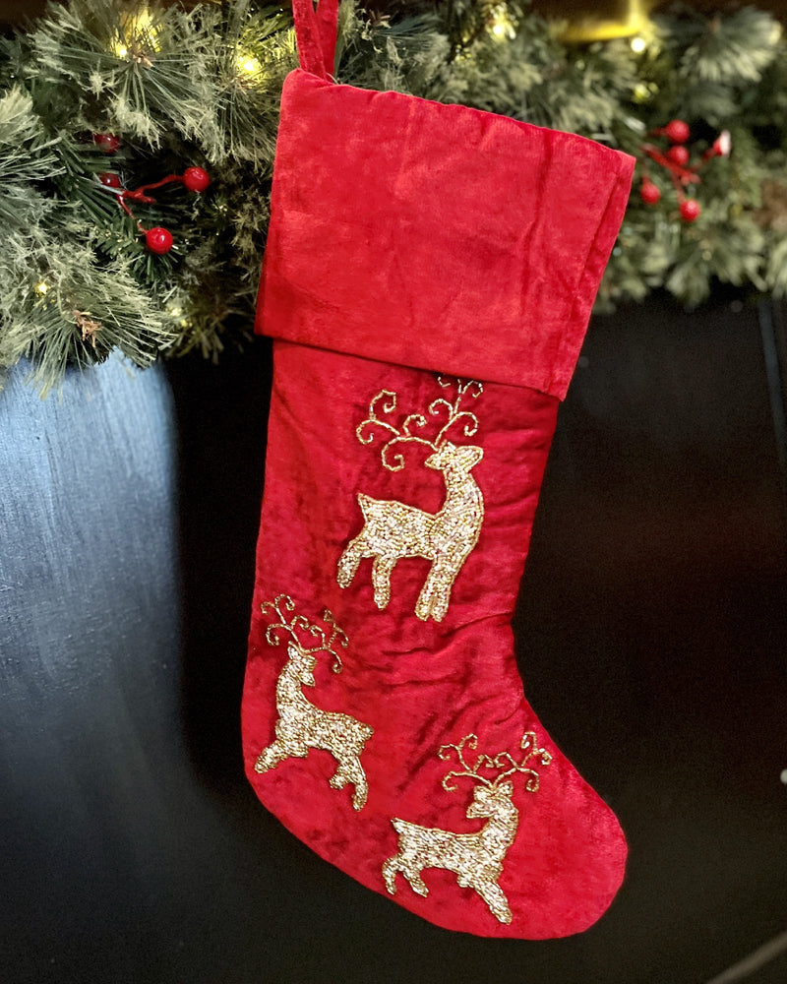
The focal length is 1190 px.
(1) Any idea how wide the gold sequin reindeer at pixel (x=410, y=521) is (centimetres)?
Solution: 7.3
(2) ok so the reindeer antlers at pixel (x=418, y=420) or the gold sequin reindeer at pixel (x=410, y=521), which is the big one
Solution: gold sequin reindeer
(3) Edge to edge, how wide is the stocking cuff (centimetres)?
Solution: 18.4
